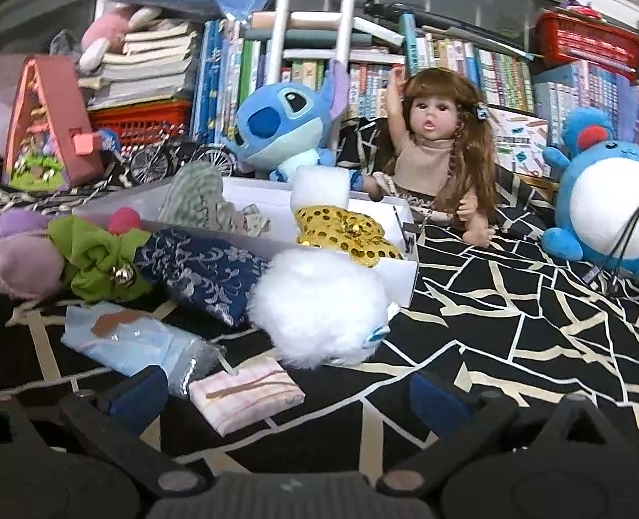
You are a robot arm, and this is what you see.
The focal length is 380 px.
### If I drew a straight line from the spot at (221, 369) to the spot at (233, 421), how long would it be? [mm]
39 mm

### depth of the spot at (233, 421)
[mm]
143 mm

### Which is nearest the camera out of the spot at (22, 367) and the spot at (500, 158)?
the spot at (22, 367)

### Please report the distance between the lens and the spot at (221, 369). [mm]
178 mm

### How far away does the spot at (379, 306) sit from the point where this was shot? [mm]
195 mm

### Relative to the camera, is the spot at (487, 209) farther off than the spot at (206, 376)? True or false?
true

